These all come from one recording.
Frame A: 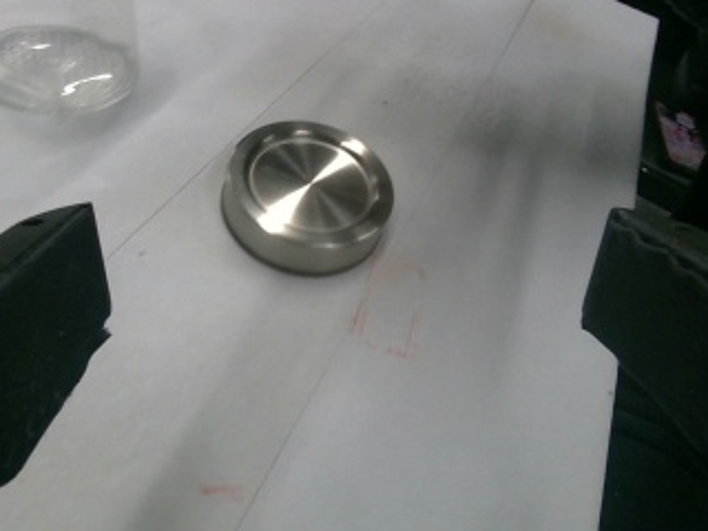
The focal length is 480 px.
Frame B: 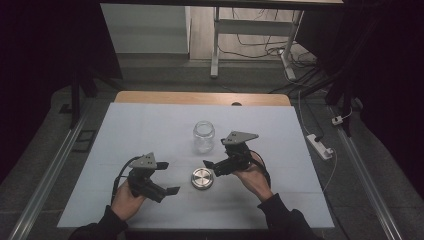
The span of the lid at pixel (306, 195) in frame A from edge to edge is 6.9 centimetres.
